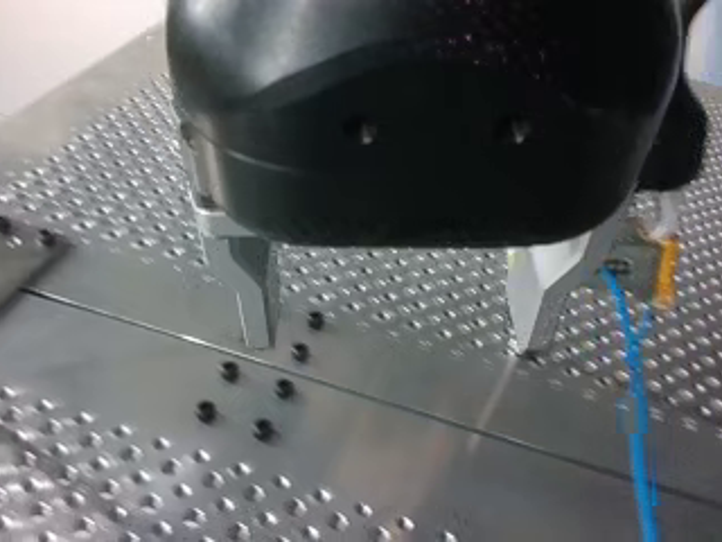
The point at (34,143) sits 50.4 cm from the camera.
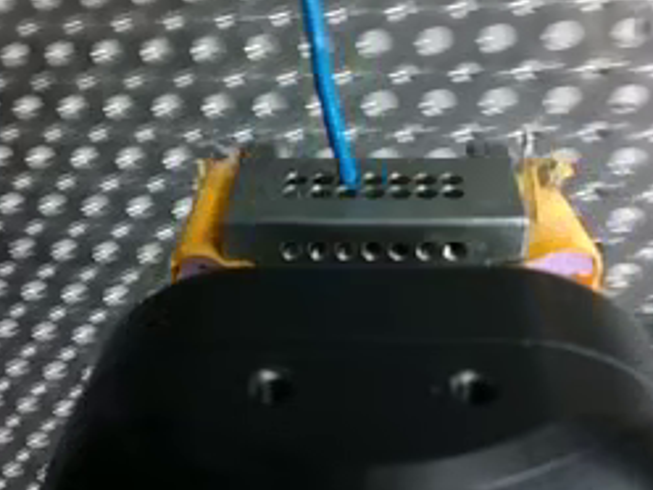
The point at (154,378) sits 7.6 cm from the camera.
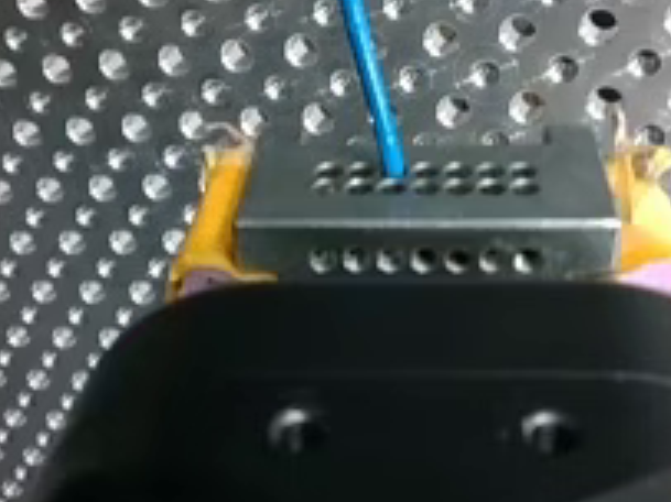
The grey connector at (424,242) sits 11.1 cm from the camera.
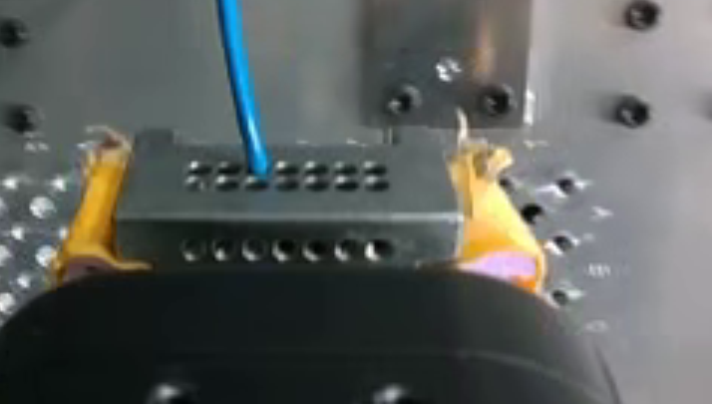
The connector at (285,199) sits 11.4 cm from the camera.
